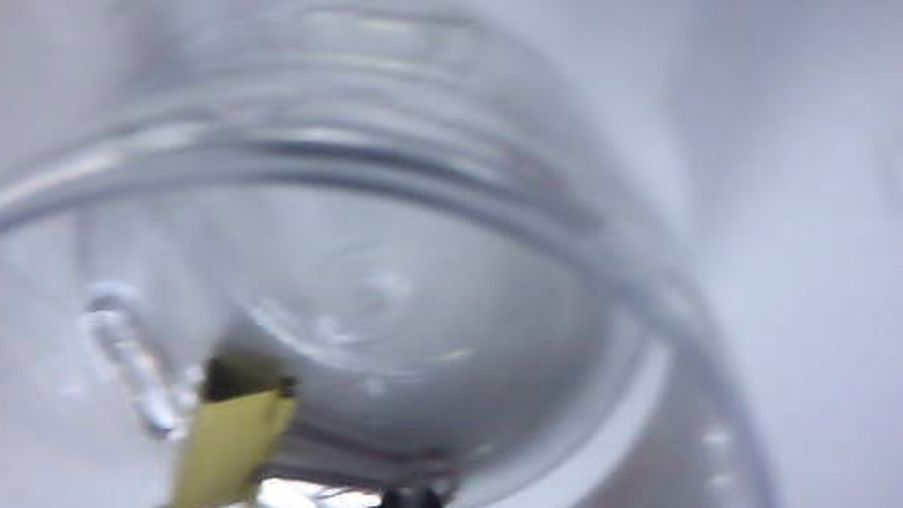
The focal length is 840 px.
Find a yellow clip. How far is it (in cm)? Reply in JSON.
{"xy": [244, 412], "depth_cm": 13.4}
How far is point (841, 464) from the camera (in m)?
0.157
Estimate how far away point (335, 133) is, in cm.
12.7
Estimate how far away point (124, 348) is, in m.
0.143
